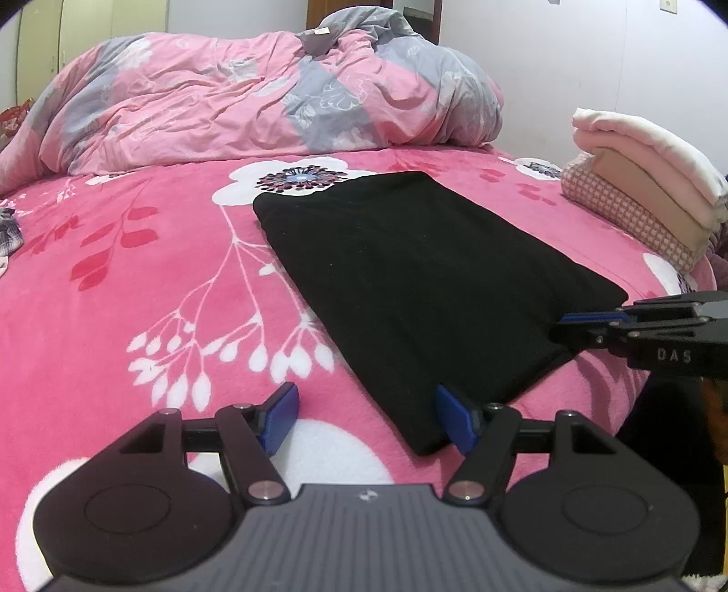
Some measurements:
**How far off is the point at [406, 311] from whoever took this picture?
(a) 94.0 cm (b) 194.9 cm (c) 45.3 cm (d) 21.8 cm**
d

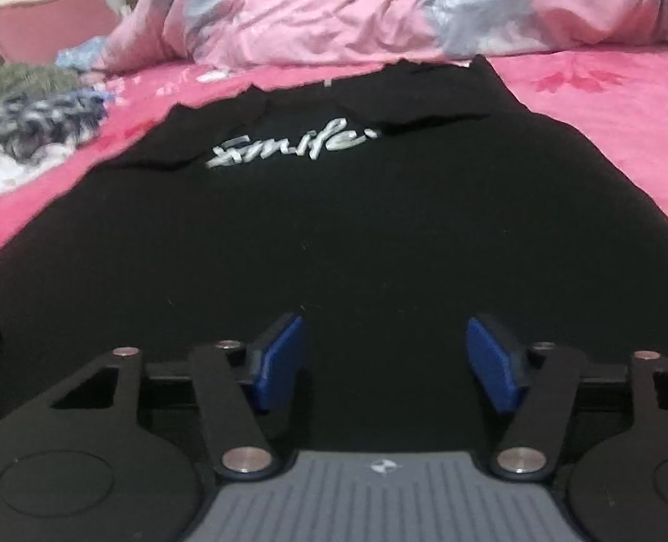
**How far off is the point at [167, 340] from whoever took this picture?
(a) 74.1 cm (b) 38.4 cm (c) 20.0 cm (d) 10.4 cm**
c

